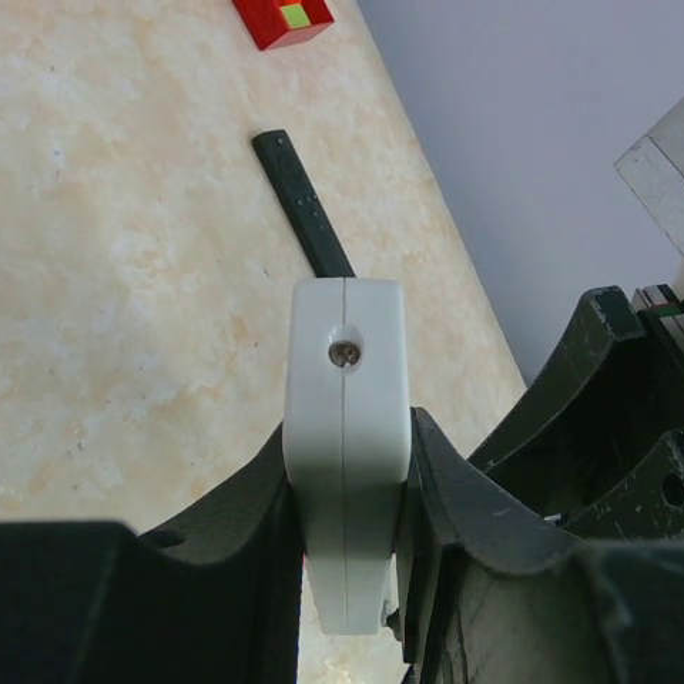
How far are the pincers' tips from the slim black bar at (272, 143)? Answer: 38.2cm.
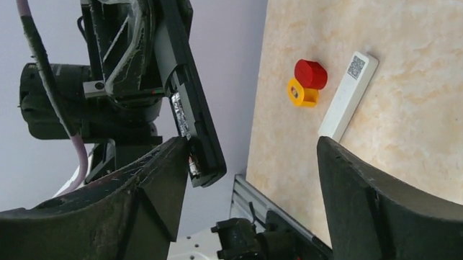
How far are the pincers' tips from the white remote at (363, 63)? Answer: 32.8cm.
